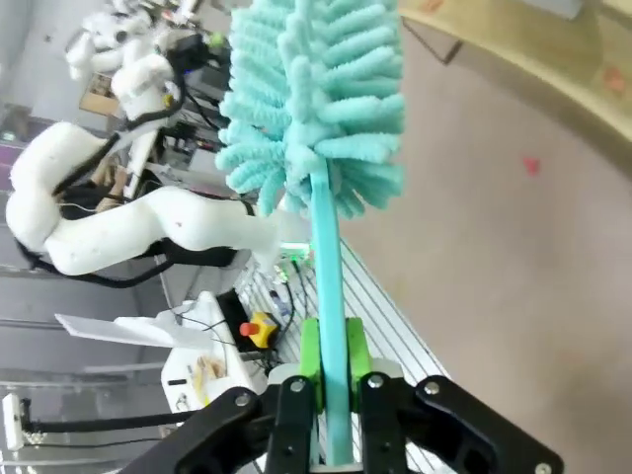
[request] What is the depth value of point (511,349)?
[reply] That's 43 cm.
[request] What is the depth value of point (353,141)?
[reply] That's 14 cm.
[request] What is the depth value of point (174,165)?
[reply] That's 223 cm.
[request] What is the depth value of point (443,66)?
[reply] That's 55 cm.
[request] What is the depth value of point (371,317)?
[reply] That's 78 cm.
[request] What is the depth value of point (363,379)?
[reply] That's 11 cm.
